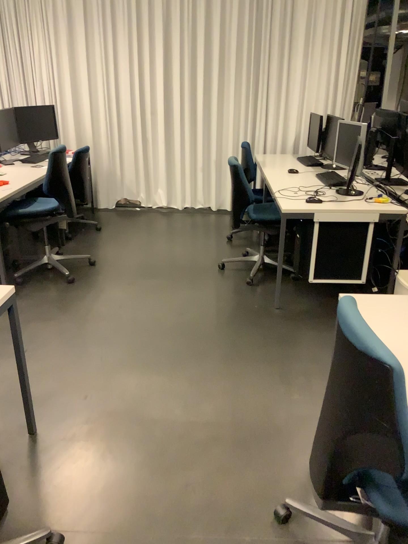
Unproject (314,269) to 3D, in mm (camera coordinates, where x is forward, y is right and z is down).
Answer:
(3158, 776, 27)

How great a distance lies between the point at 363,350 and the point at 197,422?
128cm

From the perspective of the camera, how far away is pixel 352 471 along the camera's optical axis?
122 cm

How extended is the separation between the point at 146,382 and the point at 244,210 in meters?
1.72

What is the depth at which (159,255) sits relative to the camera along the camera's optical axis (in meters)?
4.17

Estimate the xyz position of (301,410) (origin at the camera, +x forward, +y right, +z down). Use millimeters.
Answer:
(2223, 484, 707)

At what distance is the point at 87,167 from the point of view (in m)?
4.77

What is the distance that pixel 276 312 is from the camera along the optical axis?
124 inches

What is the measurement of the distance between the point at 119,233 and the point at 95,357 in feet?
7.50

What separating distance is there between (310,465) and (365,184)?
276 cm

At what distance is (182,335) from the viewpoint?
2873mm

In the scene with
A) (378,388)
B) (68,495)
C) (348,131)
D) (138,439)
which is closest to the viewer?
(378,388)

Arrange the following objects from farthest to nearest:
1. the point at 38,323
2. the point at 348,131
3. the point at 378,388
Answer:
the point at 348,131 → the point at 38,323 → the point at 378,388

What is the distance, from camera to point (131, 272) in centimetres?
380

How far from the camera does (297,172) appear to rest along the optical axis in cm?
406

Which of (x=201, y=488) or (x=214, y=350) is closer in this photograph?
(x=201, y=488)

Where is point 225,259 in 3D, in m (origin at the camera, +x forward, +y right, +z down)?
(4.08, 0.20, -0.06)

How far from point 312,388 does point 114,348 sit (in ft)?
3.82

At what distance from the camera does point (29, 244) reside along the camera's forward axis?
4.35 metres

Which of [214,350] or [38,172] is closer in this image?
[214,350]

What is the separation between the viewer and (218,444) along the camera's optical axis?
201 centimetres

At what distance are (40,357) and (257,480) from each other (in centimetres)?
143
